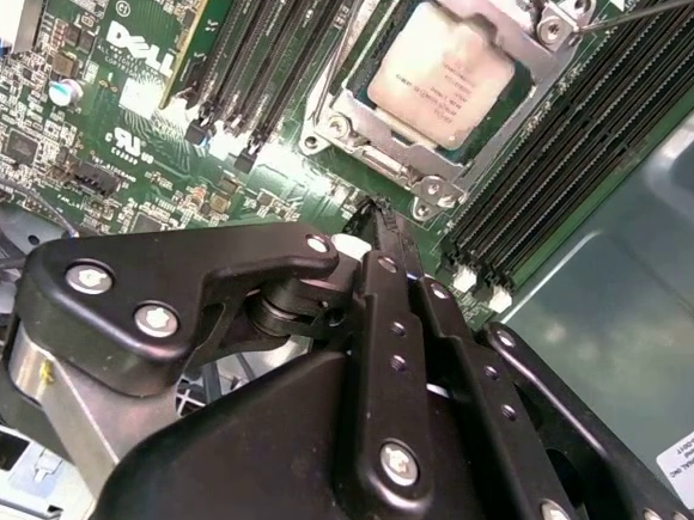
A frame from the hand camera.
Is point column 41, row 5 nearer the camera than point column 184, row 301, or is it the reverse?
Point column 184, row 301
What is the distance between point column 41, row 5 and point column 103, row 356, measured point to point?
165 mm
Which is further off, point column 255, row 194 or point column 298, row 5?
Point column 255, row 194
Compute the norm of the vector from point column 184, row 301 to point column 255, row 194.
135 mm
Is the distance from the camera to point column 103, row 356 greater than the distance to point column 665, row 441? Write 1 for yes and 0 for no.
0
depth from camera for point column 559, row 17
166 mm
